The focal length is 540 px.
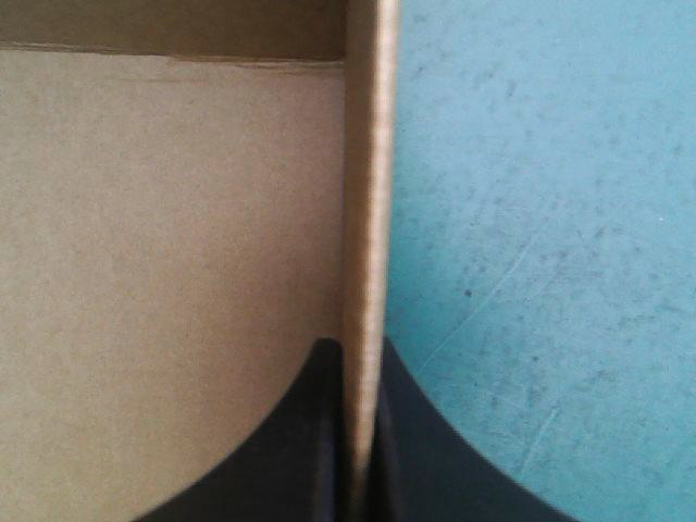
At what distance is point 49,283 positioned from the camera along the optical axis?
0.641ft

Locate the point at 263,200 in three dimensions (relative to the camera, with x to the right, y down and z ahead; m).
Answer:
(-0.029, -0.012, 0.187)

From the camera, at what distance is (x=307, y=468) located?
0.071m

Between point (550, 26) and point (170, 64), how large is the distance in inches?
5.15

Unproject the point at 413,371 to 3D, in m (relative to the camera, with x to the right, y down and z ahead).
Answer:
(0.024, 0.048, 0.191)

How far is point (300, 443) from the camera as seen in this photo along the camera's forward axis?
7.8 centimetres

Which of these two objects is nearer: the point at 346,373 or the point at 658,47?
the point at 346,373

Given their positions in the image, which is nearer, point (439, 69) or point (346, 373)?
point (346, 373)

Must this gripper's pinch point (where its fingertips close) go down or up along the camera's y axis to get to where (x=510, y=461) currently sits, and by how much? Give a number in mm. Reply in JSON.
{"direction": "down", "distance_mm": 46}

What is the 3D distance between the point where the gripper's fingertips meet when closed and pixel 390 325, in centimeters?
7.0

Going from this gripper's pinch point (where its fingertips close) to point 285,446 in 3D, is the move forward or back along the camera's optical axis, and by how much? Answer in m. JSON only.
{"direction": "back", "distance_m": 0.046}

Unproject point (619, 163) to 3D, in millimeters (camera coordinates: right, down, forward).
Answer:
(93, -24, 184)

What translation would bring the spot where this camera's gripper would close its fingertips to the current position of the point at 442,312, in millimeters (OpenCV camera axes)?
(32, -5, 67)

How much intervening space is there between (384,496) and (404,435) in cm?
1.7

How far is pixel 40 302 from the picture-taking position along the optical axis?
19.6 cm

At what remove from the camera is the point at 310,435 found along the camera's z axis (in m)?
0.080

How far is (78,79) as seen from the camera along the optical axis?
7.43 inches

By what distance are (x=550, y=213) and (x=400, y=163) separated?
0.054 m

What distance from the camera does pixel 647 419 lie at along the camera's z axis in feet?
0.605

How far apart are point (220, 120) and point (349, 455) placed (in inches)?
5.15

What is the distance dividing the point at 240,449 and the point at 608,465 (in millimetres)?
159

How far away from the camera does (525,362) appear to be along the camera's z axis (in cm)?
18.8

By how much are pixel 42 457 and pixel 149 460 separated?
0.133 feet

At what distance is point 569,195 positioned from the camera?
7.31 inches
